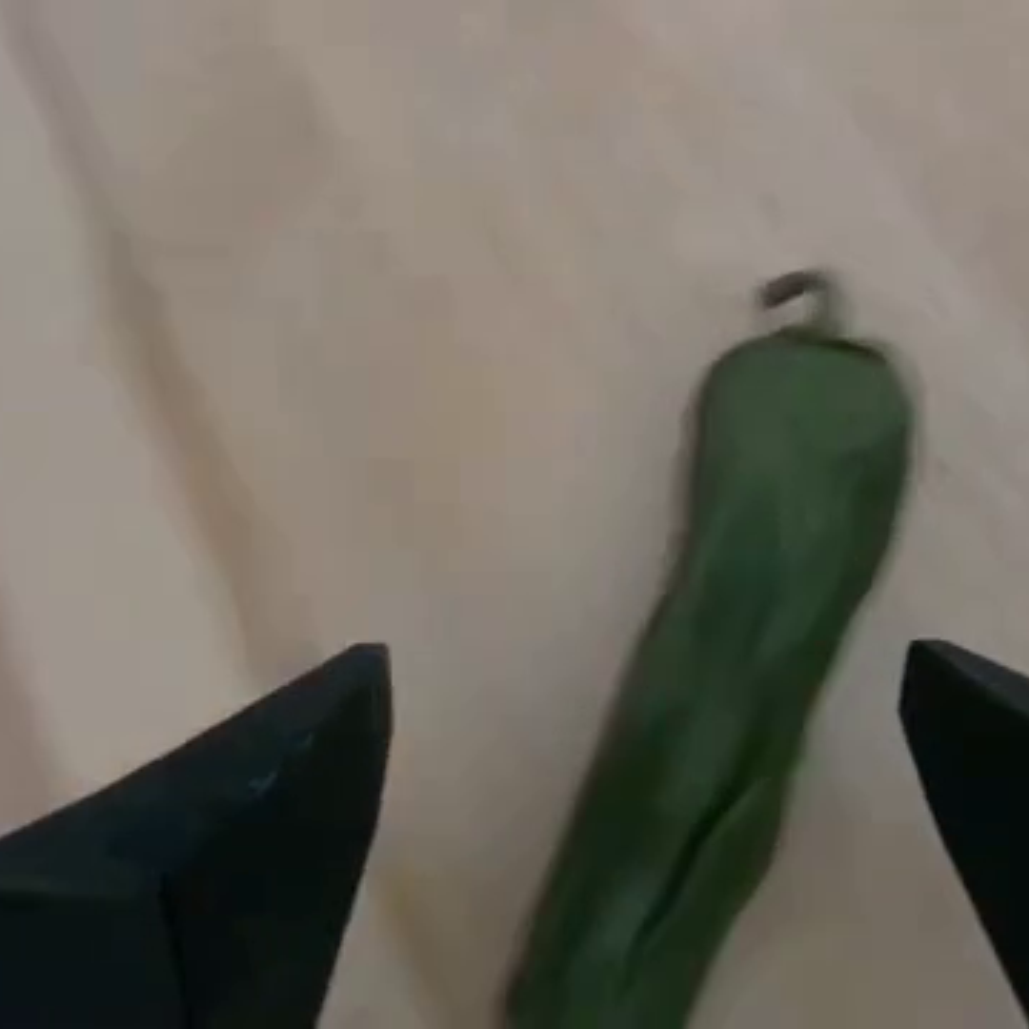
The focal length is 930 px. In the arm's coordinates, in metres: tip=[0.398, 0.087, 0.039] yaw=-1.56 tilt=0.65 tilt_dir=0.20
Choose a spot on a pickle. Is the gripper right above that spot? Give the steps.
Pickle: at (738, 644)
Where the gripper would land: (651, 693)
Gap right in the image ≈ 0.012 m
Gap up in the image ≈ 0.006 m
Image right, in the arm's axes = (cos(yaw), sin(yaw)) = (cos(-1.56), sin(-1.56)) = (0.011, -1.000)
Image up, in the arm's axes = (-sin(yaw), cos(yaw)) = (1.000, 0.011)
Move = gap right × image right + gap up × image up = 0.012 × (0.011, -1.000) + 0.006 × (1.000, 0.011) = (0.006, -0.012) m
New position = tip + move = (0.398, 0.087) + (0.006, -0.012) = (0.404, 0.075) m
Length of the move = √(0.006² + (-0.012)²) = 0.013 m
Lined up (within 0.02 m)? 0.013 < 0.02, so yes
